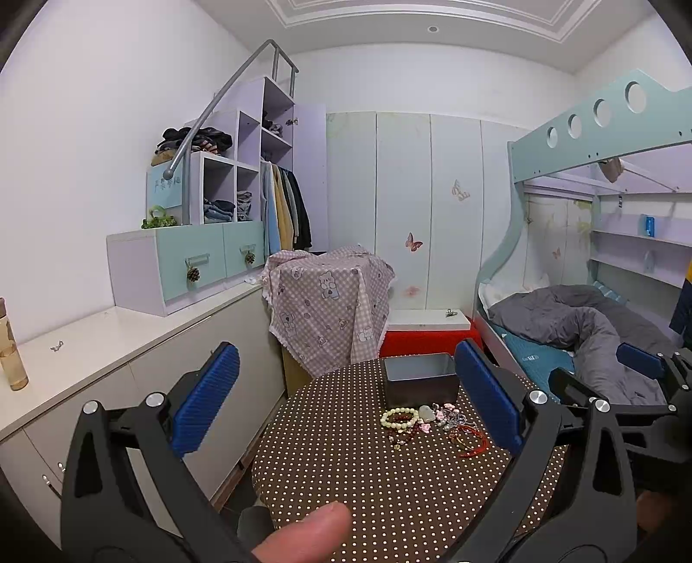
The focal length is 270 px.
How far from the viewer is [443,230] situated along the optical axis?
5.915ft

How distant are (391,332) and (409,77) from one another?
187.6cm

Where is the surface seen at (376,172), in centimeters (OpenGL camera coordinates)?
(21.1, 67.6, -180.5)

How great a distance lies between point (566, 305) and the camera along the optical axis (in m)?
1.233

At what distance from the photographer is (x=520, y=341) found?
1.184 metres

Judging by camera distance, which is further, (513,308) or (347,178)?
(347,178)

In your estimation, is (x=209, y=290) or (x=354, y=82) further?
(x=354, y=82)

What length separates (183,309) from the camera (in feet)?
2.687

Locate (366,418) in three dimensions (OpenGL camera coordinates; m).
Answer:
(0.036, -0.273, -0.431)

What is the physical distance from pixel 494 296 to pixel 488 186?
2.588 feet

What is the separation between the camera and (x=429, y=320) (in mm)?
1695

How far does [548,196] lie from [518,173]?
391mm

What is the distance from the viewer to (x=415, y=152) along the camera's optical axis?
5.695 ft

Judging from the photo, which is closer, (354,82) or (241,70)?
(241,70)

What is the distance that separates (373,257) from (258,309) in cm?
78.5

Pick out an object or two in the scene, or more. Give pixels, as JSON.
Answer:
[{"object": "white cabinet counter", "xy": [87, 347]}, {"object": "bottle", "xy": [11, 347]}]

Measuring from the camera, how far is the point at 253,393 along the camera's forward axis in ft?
3.554

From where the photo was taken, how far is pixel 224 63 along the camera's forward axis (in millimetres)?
1278
